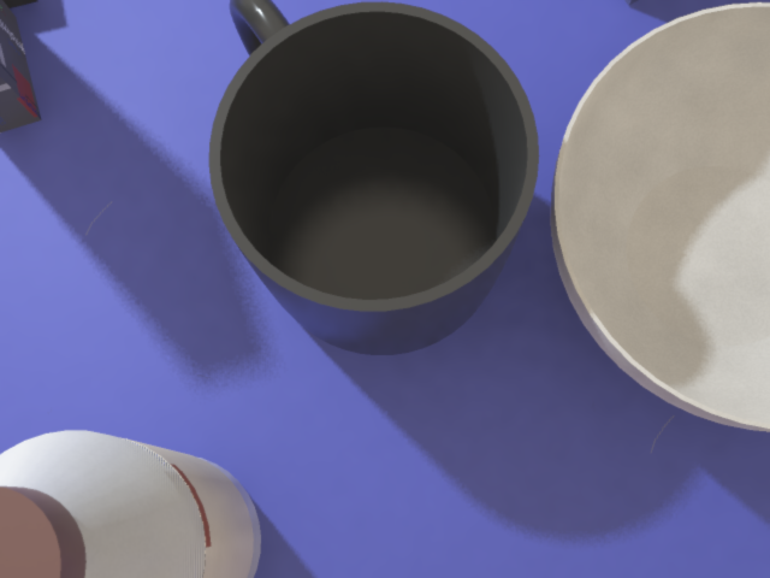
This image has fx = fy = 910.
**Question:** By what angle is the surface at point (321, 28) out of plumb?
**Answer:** About 1°

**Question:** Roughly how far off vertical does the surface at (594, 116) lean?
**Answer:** About 20°

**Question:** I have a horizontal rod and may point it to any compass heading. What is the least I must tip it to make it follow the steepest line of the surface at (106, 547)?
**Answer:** About 61°

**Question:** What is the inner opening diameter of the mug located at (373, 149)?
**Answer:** About 8.1 cm

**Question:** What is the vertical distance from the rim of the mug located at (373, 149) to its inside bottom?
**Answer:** About 7.4 cm

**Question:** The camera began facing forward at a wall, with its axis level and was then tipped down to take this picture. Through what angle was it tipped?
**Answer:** About 76°

